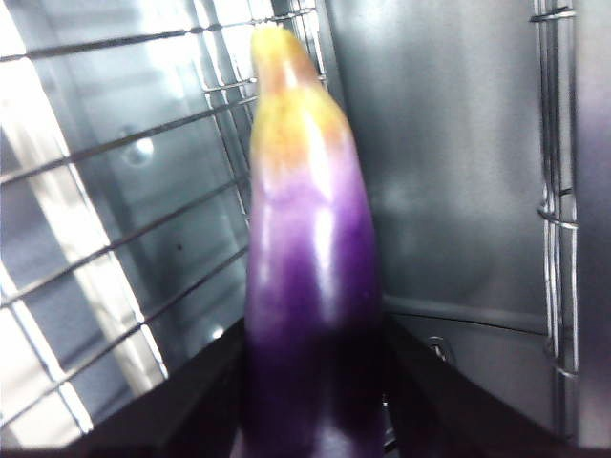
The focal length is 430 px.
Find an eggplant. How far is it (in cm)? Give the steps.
Pixel: (305, 277)
Edges: (250, 241), (374, 241)
Apparent size = 374 - 250 = 124 px
Actual size: about 2.8 cm
Depth = focal length * actual size / apparent size = 430 * 2.8 / 124 = 9.7 cm
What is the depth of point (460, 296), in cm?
27.7
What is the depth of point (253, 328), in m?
0.095
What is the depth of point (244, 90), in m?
0.249
